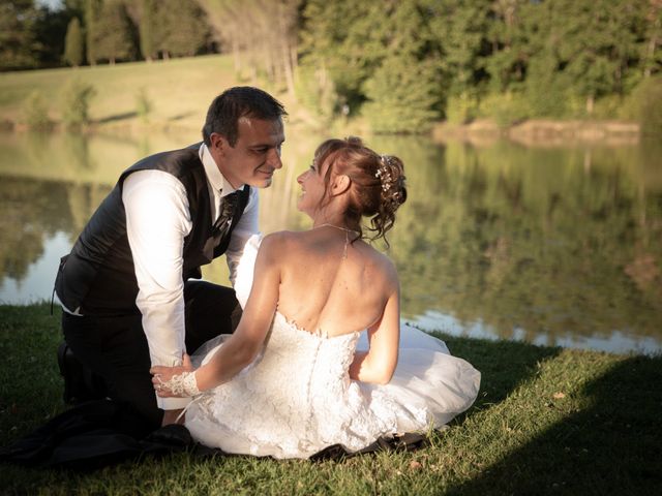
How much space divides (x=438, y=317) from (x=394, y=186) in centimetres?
532

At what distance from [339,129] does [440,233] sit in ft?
90.4

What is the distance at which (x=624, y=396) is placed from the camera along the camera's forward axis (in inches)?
164

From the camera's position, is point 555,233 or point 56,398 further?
point 555,233

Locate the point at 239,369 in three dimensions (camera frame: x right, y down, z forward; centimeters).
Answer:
(-43, 57, 312)

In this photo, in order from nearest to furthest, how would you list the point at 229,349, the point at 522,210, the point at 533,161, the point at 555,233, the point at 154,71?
the point at 229,349, the point at 555,233, the point at 522,210, the point at 533,161, the point at 154,71

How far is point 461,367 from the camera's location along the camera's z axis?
12.5ft

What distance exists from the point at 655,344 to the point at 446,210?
869 cm

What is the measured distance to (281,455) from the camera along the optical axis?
3.09m

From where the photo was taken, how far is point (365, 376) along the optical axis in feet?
11.0

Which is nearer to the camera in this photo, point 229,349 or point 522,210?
point 229,349

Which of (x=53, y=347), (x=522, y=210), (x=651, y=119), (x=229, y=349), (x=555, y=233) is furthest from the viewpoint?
(x=651, y=119)

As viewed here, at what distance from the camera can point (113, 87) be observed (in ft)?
169

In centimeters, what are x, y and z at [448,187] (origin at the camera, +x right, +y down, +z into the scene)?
(337, -174, 1920)

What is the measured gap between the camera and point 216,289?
4145 millimetres

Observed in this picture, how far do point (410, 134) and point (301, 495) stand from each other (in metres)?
39.1

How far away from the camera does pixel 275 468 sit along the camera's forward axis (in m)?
3.03

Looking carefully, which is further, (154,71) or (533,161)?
(154,71)

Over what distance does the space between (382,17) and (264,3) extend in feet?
32.6

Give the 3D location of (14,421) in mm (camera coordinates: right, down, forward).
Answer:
(-1711, 938, 3623)

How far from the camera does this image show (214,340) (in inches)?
143

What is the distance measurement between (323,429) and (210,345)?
33.1 inches

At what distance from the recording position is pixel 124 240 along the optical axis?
346 centimetres
